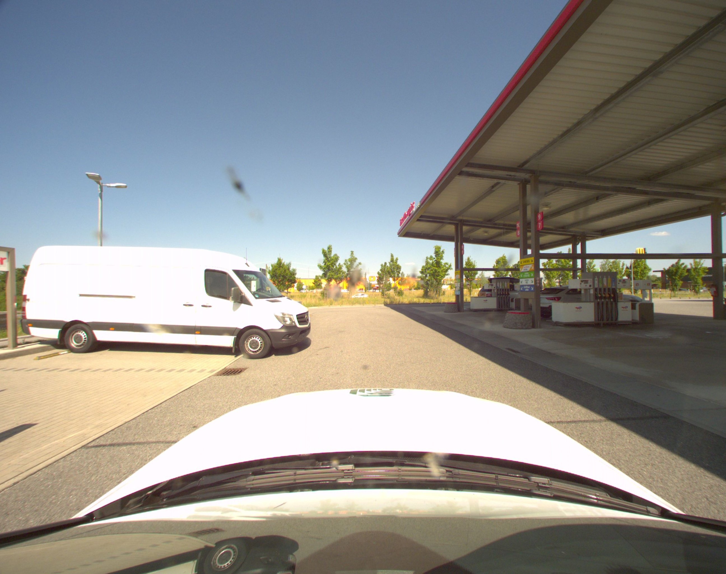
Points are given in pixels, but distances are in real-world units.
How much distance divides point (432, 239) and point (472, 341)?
15.9m

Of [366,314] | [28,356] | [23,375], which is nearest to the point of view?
[23,375]

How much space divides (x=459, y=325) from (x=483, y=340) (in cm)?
335

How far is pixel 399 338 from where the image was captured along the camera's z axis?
8.24m

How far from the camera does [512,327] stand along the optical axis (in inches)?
392

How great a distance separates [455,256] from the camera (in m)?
17.6

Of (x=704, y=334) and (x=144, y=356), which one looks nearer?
(x=144, y=356)

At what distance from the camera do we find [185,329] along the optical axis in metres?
6.24

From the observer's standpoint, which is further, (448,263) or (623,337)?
(448,263)

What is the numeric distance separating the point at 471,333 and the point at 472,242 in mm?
15375

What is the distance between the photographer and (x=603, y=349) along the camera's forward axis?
6.42 meters

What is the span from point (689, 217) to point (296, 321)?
60.7 ft

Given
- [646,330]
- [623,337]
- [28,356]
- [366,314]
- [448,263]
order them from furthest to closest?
1. [448,263]
2. [366,314]
3. [646,330]
4. [623,337]
5. [28,356]

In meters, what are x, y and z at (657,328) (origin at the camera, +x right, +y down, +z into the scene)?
(9.73, 1.43, 9.12)

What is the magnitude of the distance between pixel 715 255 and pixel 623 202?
396 centimetres

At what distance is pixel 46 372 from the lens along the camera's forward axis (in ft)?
16.9

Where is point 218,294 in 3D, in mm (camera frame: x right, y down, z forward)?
(-3541, 206, 6420)

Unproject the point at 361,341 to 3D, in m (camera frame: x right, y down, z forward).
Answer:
(-0.20, 1.65, 8.11)

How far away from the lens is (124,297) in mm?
6515

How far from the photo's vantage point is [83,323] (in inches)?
267

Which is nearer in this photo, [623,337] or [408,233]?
[623,337]

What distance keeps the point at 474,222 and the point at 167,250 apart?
52.0 ft

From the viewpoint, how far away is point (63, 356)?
6195mm
